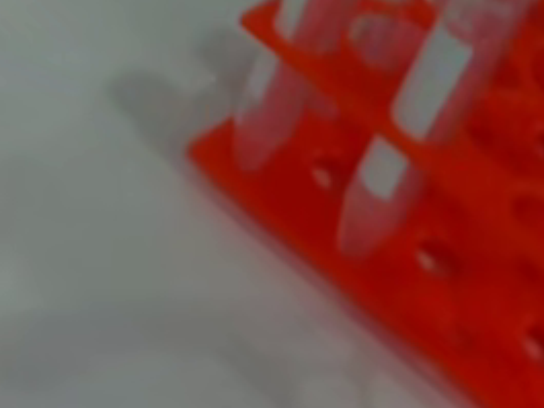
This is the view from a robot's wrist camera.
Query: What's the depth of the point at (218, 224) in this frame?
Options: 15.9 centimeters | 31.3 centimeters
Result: 31.3 centimeters
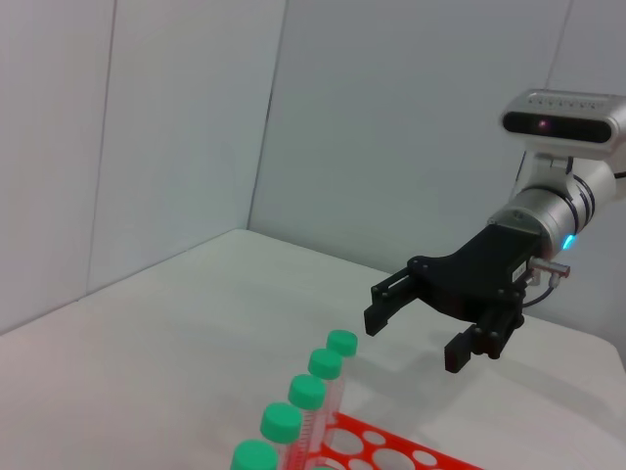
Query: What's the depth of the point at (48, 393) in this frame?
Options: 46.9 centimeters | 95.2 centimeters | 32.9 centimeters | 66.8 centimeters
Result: 46.9 centimeters
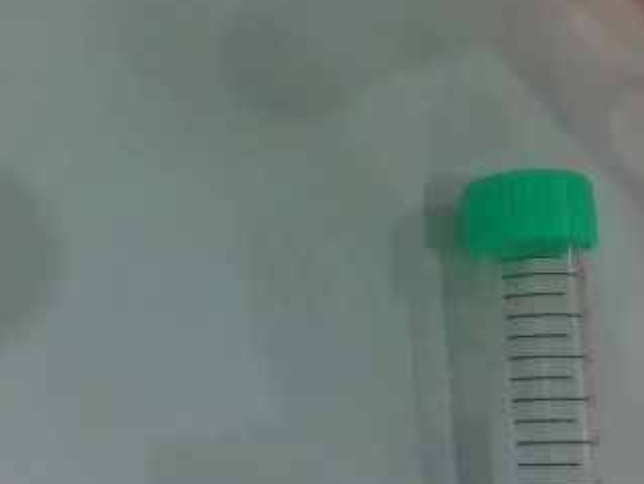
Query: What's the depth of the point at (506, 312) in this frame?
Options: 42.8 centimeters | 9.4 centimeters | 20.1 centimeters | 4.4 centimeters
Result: 20.1 centimeters
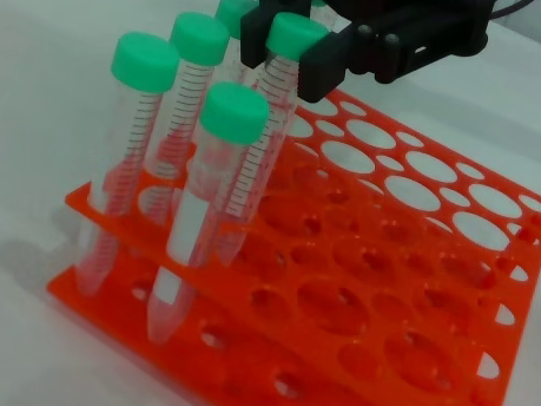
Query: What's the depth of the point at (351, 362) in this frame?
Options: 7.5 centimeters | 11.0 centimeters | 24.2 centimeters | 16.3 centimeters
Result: 24.2 centimeters
